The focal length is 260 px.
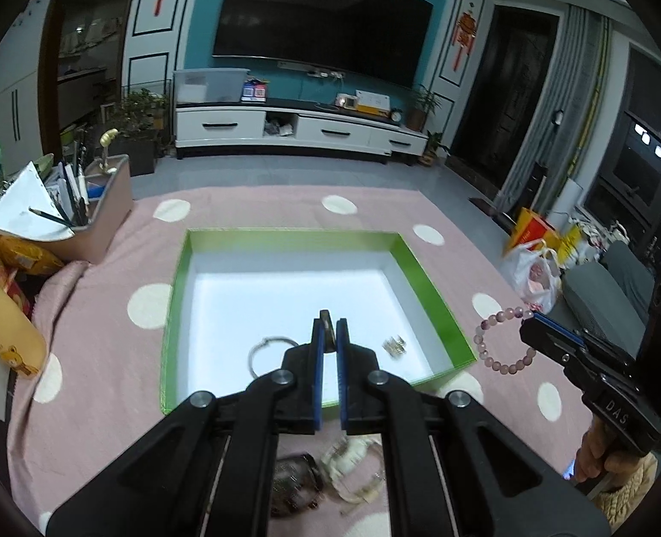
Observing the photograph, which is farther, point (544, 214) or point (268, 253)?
point (544, 214)

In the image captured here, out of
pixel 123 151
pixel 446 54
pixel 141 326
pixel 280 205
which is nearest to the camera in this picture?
pixel 141 326

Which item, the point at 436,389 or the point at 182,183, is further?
the point at 182,183

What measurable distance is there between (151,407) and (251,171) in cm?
157.1

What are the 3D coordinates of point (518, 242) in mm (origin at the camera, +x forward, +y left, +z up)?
(1277, -1134, 145)

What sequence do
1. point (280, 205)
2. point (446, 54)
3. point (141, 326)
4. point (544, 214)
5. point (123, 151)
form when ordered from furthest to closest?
point (446, 54) > point (544, 214) > point (123, 151) > point (280, 205) > point (141, 326)

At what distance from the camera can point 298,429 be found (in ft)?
0.22

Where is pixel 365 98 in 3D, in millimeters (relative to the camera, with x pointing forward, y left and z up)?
(1870, -301, 1432)

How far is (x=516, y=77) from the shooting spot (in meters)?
1.83

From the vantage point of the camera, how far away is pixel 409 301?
1.086ft

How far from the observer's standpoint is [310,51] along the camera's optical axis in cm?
143.0

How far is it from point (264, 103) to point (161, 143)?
78.4 centimetres

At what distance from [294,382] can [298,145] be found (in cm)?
190.4

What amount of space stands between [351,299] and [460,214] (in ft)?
5.76

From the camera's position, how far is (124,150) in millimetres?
1098

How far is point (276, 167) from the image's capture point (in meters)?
1.62

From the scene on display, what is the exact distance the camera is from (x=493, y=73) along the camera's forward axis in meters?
1.87

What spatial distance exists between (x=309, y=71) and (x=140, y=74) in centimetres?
130.5

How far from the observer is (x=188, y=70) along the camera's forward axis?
107.9 centimetres

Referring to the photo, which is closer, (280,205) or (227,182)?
(280,205)

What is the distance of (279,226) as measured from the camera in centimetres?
42.7

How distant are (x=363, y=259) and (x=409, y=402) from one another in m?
0.31

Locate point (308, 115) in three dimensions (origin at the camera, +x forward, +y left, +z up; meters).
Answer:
(1.593, 0.149, 1.059)
